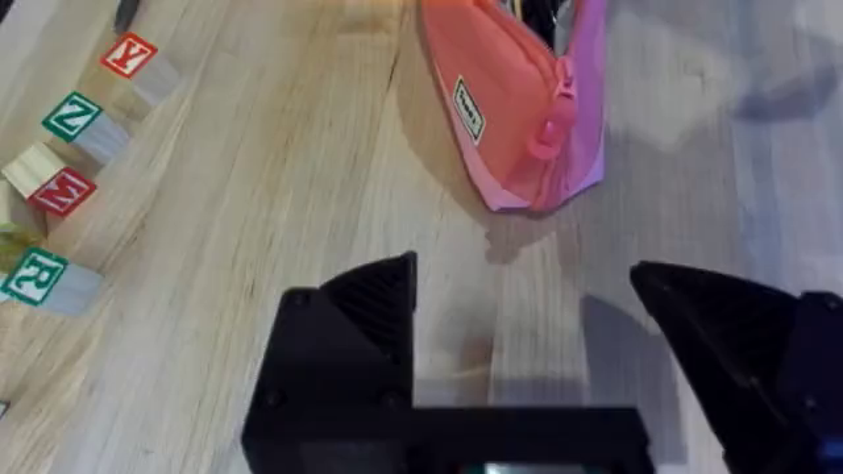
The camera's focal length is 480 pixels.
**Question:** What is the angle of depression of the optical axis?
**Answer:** 68 deg

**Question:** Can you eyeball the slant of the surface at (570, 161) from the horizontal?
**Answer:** 70 deg

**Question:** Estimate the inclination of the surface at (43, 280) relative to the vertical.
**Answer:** 86 deg

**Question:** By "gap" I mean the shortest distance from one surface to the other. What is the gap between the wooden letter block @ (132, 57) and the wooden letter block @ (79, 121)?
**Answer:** 2.4 centimetres

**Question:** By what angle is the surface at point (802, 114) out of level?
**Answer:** 0 deg

